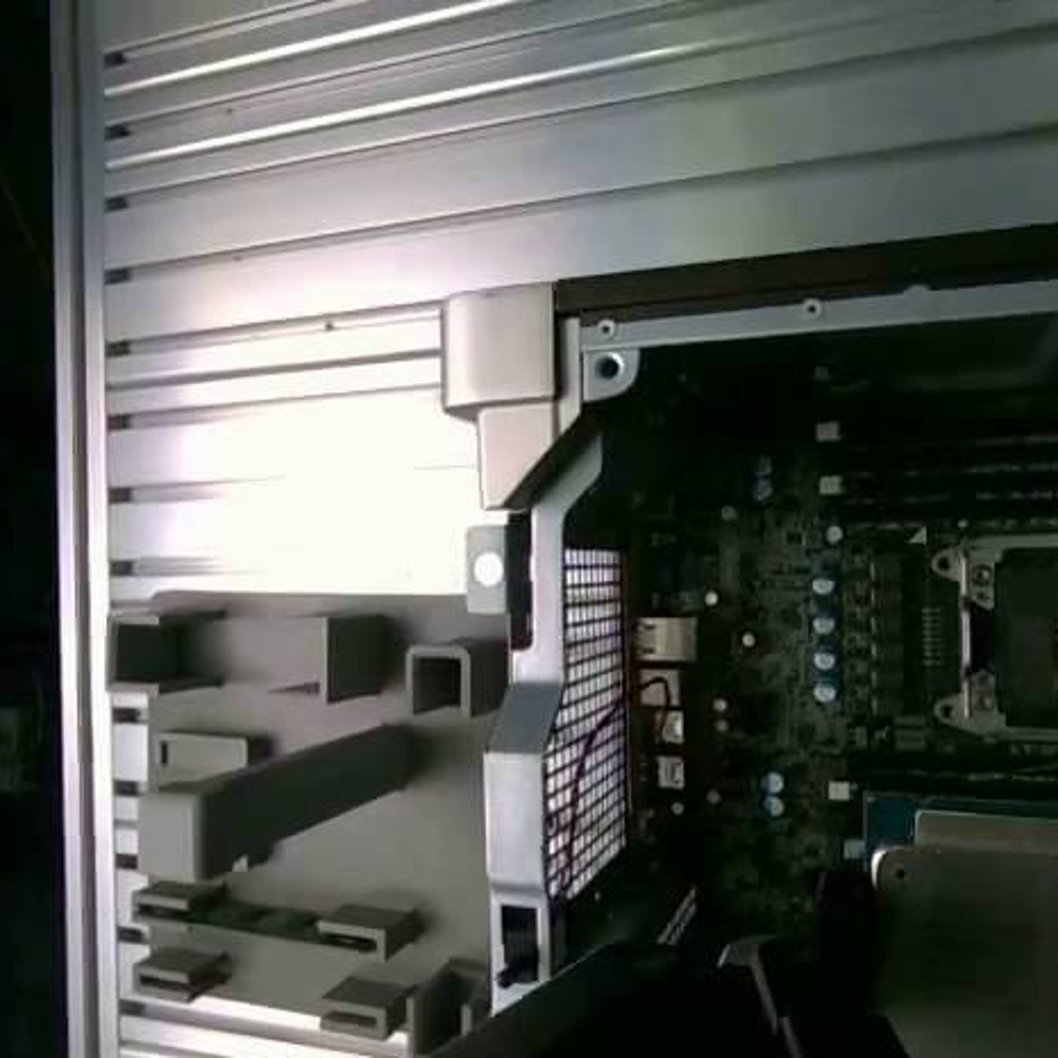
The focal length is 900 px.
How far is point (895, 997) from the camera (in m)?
0.149
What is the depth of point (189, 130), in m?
0.393
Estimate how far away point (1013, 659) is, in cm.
30.2
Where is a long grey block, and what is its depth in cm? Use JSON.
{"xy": [200, 827], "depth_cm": 25.6}
